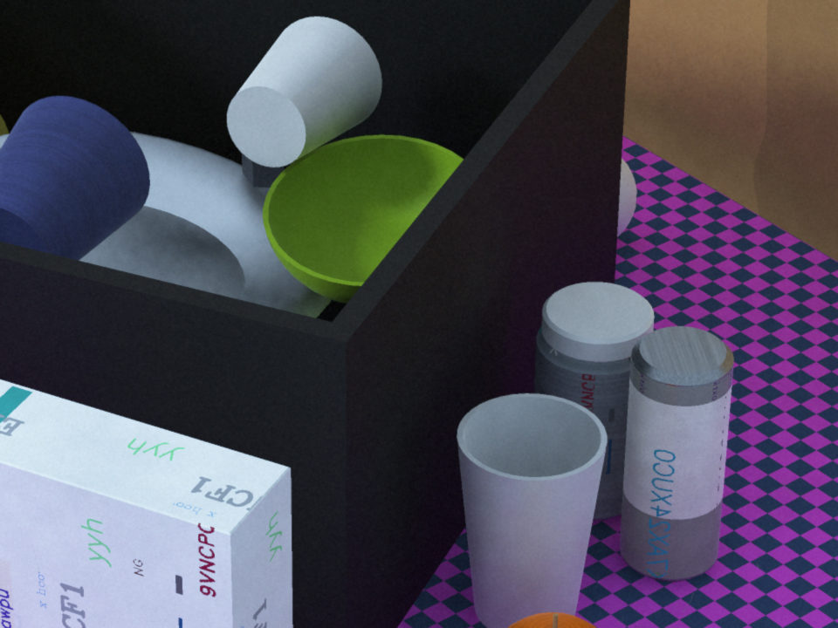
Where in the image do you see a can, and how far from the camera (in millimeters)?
[676,453], 1625 millimeters

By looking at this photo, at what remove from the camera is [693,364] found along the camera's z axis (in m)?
1.611

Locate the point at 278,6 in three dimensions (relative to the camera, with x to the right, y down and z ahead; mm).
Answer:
(-84, -183, 1866)

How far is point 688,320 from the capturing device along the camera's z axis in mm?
1889

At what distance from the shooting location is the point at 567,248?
1778 millimetres

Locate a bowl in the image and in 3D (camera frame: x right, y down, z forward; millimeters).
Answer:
[351,207], at (-38, -61, 1780)

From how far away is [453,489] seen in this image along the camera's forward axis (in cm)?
167.8

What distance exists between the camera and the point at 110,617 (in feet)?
4.679

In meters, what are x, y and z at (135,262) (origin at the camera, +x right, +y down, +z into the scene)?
(-0.159, -0.029, 1.757)

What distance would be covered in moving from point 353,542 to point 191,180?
14.08 inches

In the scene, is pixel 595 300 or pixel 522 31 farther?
pixel 522 31

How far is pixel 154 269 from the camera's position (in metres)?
1.756

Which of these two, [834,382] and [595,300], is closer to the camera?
[595,300]

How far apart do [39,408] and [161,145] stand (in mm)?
424

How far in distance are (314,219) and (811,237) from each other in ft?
1.307

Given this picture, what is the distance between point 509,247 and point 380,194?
133 mm

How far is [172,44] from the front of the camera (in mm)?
1911

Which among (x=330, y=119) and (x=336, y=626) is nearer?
(x=336, y=626)

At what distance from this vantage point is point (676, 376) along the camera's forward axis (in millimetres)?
1603
